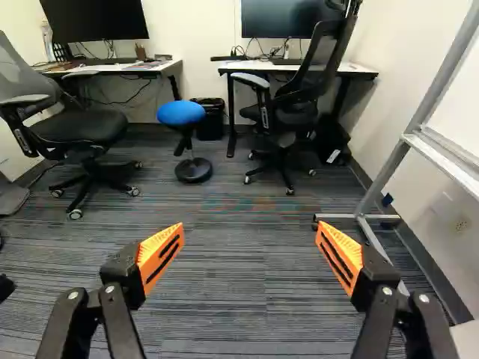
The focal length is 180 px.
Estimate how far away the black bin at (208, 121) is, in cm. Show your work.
Actual size ≈ 44.6 cm
Edge pixels: (208, 98), (208, 140)
Size in pixels = 140 - 98 = 42 px
Depth = focal length × actual size / size in pixels = 180 × 44.6 / 42 = 191.1 cm
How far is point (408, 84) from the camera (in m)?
1.12
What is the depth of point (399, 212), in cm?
116.6
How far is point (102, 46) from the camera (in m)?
1.69
